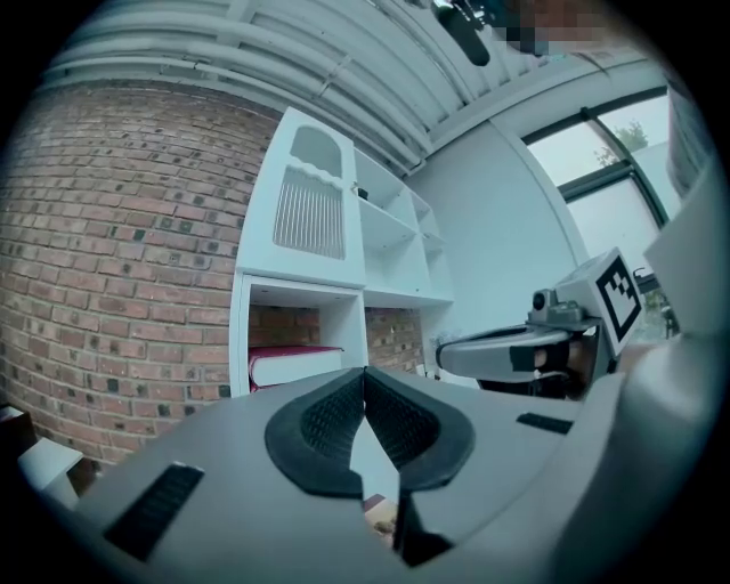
(1) How far from the camera would you say the point at [335, 261] is? (in inches) Answer in JSON.
Solution: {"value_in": 15.8}
(2) depth from camera for the point at [461, 291]
(in inches) Answer in JSON.
Solution: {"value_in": 36.6}
(3) Camera-to-point at [364, 195] range? (in inches) Answer in JSON.
Solution: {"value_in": 23.0}
(4) Does the point at [291, 323] or the point at [521, 289] sit farther from the camera? Answer in JSON.
Solution: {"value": "point at [521, 289]"}
